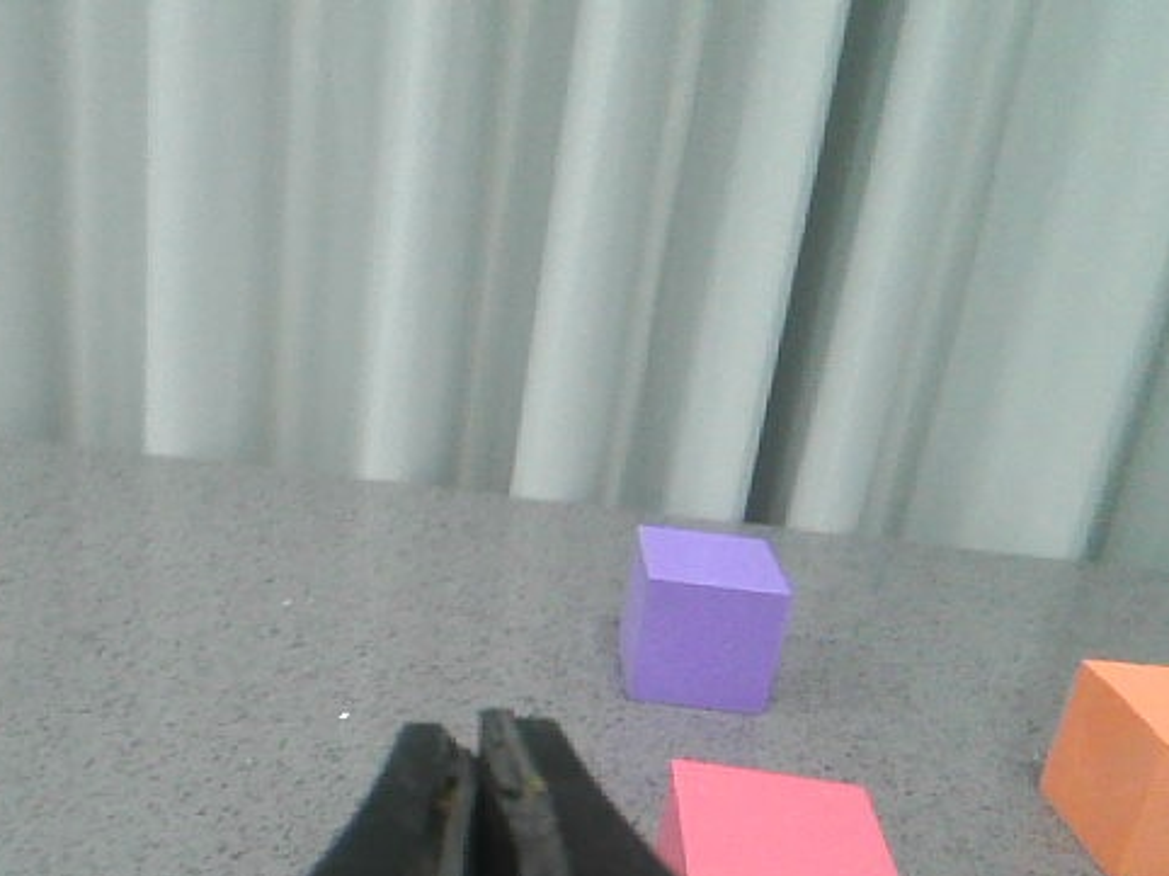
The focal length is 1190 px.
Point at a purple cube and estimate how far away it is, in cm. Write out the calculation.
Position in the image: (709, 595)
Edge pixels: (695, 704), (716, 536)
Size in pixels = sqrt((716 - 695)^2 + (704 - 536)^2) = 169 px
Physical size: about 7.6 cm
Distance from the camera = focal length * physical size / size in pixels = 1190 * 7.6 / 169 = 53.5 cm
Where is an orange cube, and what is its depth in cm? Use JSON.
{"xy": [1145, 763], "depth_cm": 42.3}
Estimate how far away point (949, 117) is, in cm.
66.2
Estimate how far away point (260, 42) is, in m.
0.663
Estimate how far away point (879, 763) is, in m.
0.493
